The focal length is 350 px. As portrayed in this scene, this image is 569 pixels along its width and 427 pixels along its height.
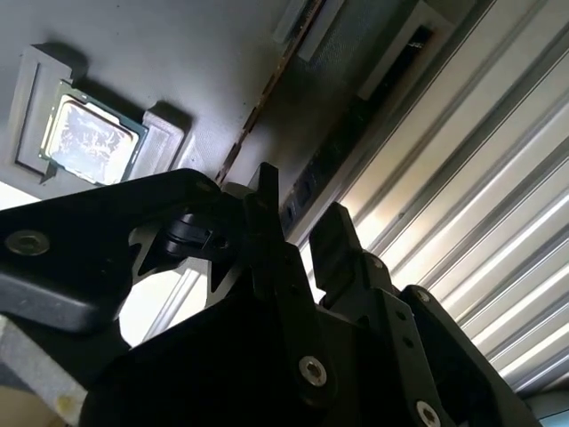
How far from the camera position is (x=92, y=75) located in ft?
0.470

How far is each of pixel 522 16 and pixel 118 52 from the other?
16.4 cm

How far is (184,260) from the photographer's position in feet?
0.329

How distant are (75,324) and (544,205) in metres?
0.212

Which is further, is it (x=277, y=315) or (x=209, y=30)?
(x=209, y=30)

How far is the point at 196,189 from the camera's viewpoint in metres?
0.105

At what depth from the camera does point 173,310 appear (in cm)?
21.6

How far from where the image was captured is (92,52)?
0.139m

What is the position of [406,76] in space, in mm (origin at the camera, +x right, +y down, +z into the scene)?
(43, -48, 122)

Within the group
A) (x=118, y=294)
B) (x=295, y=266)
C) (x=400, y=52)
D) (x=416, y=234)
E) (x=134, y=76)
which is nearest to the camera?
(x=118, y=294)

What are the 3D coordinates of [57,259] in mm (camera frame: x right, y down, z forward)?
(-42, 9, 65)

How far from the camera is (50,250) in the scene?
0.066 metres

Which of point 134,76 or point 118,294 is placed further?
point 134,76

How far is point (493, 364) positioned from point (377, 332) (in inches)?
8.23

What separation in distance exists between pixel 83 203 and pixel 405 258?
167mm

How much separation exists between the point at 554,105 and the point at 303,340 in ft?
0.544

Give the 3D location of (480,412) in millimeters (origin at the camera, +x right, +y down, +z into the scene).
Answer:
(44, 44, 77)

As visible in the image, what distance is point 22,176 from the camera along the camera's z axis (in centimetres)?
16.2

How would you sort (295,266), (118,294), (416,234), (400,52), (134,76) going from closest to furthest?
(118,294) → (295,266) → (400,52) → (134,76) → (416,234)

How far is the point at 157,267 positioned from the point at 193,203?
0.020 m

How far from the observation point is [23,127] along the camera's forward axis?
0.477 ft

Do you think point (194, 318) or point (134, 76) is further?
point (134, 76)

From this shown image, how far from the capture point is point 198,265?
200 millimetres
